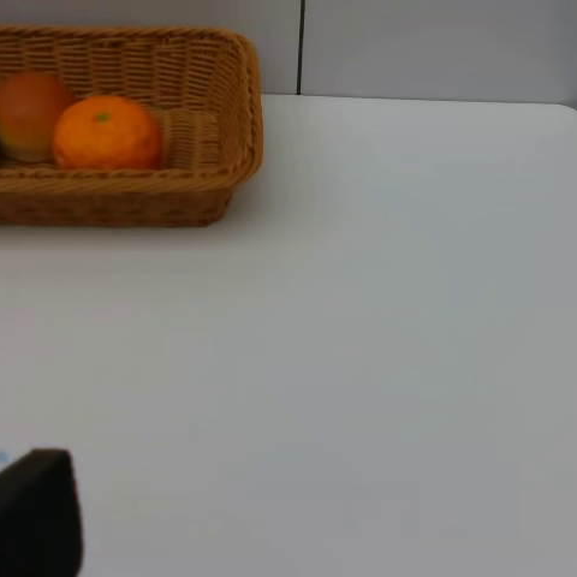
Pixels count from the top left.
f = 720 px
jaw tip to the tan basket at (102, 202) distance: 42.2 centimeters
